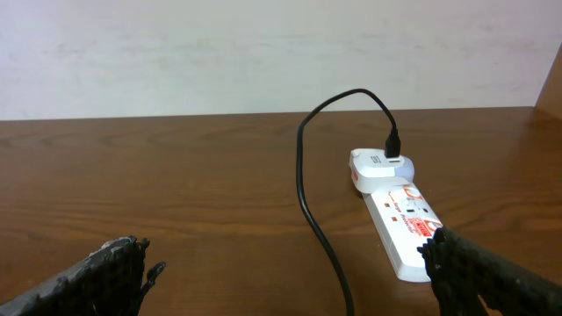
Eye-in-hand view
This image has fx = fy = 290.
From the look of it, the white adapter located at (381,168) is 338 millimeters from the camera.
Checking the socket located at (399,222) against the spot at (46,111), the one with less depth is the socket located at (399,222).
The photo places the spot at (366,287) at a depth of 267 millimeters.
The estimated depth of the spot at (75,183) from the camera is 419 millimeters.
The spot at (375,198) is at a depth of 343 millimeters.
